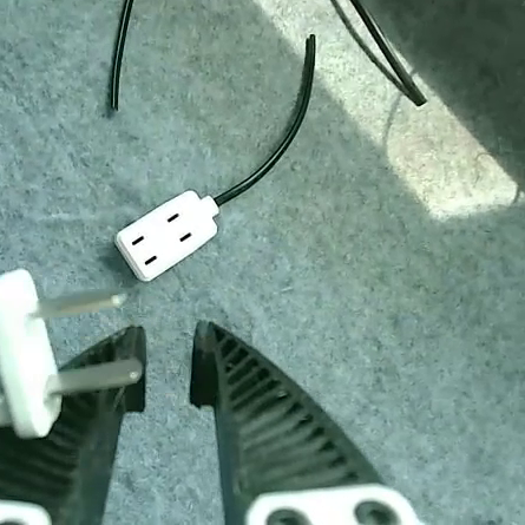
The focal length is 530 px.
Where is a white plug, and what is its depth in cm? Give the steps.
Location: (178, 227)
Endpoints: (127, 261), (214, 203)
Size in pixels = sqrt((214 - 127)**2 + (261 - 203)**2) = 105 px
Actual size ~ 5.7 cm
Depth = focal length * actual size / size in pixels = 530 * 5.7 / 105 = 28.8 cm
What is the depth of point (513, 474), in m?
0.308
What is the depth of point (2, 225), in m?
0.287
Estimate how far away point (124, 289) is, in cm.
29.2
